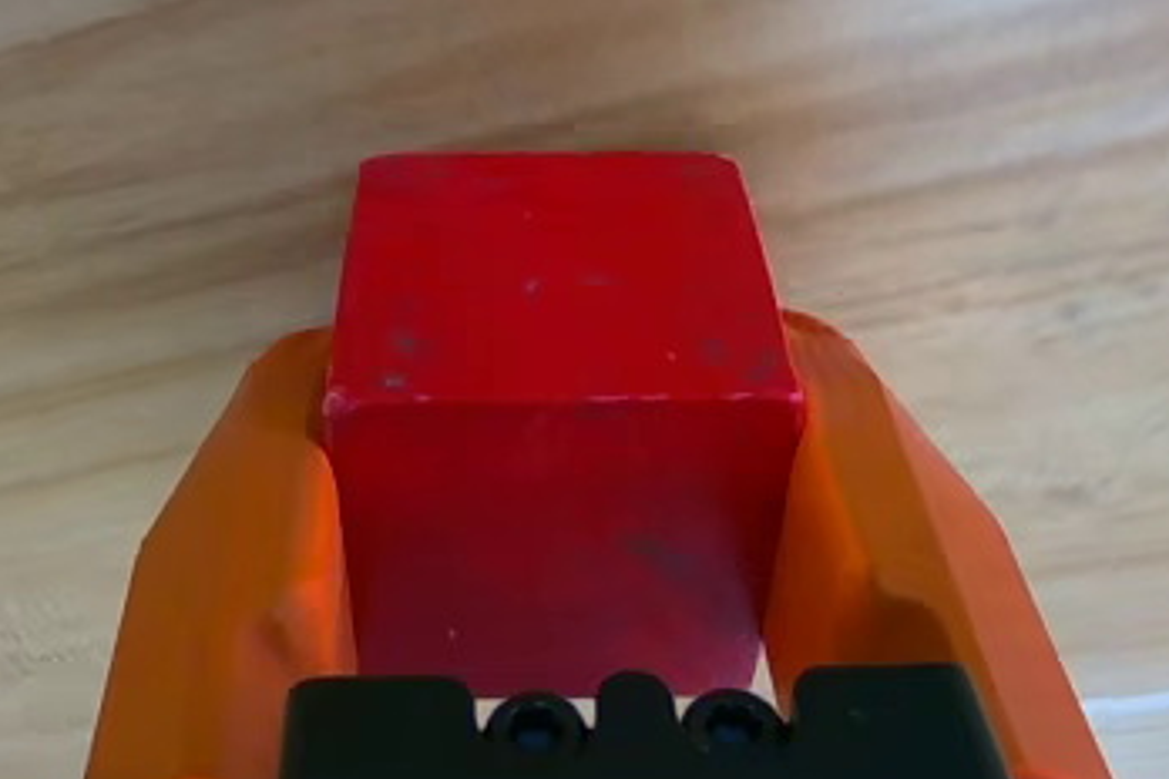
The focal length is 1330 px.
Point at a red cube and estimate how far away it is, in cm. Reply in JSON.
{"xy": [559, 394], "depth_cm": 11.0}
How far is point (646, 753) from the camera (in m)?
0.074
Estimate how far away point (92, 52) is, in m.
0.145
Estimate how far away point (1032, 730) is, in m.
0.087
